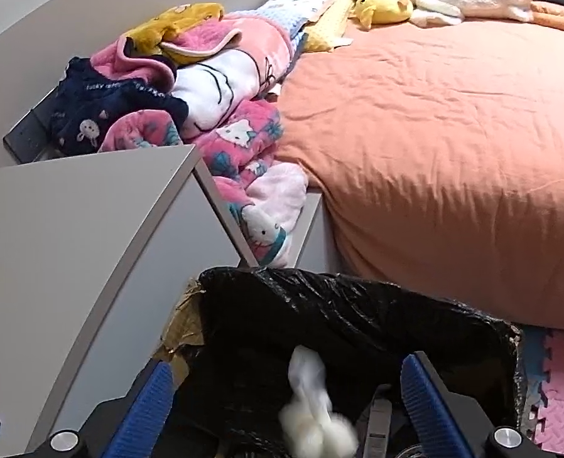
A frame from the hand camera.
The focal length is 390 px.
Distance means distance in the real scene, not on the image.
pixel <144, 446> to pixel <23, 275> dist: 343 millimetres
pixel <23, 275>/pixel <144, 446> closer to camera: pixel <144, 446>
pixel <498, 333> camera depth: 251 millimetres
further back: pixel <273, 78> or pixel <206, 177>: pixel <273, 78>
